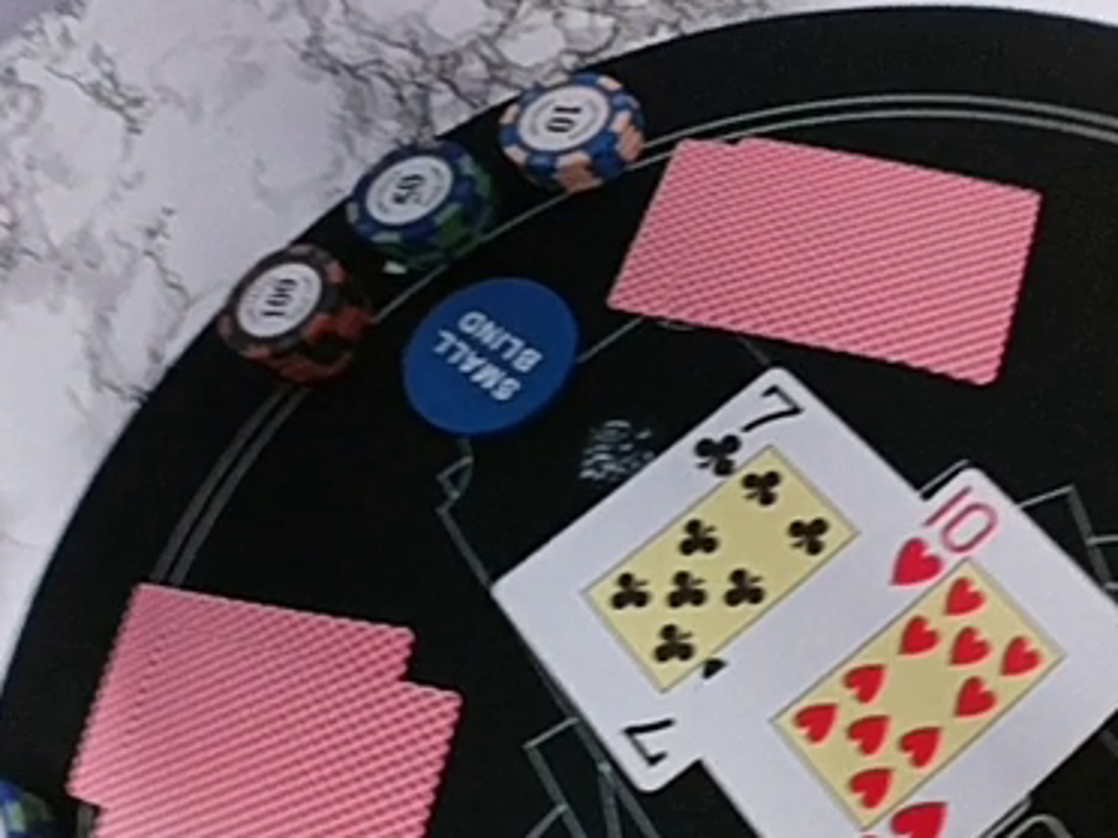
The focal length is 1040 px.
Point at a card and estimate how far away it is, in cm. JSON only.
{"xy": [689, 578], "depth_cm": 23.0}
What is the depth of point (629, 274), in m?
0.279
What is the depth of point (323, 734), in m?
0.234
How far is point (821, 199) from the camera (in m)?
0.274
